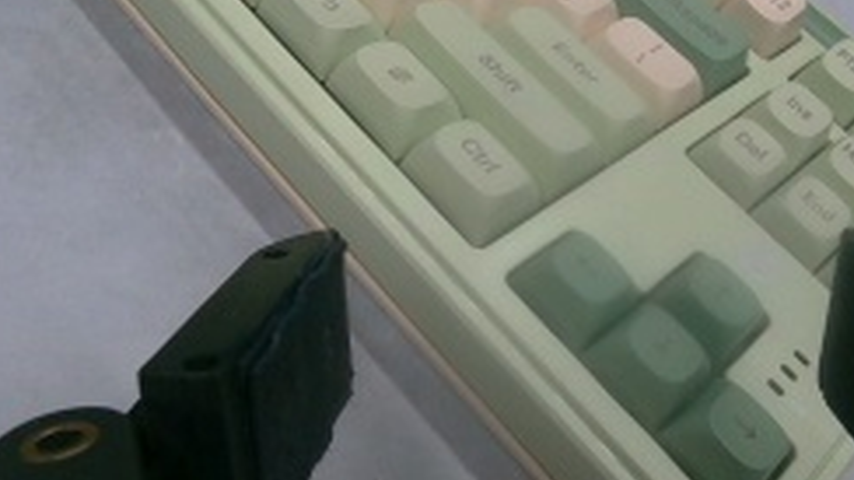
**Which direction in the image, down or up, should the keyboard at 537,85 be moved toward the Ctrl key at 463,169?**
Down

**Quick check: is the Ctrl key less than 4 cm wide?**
Yes

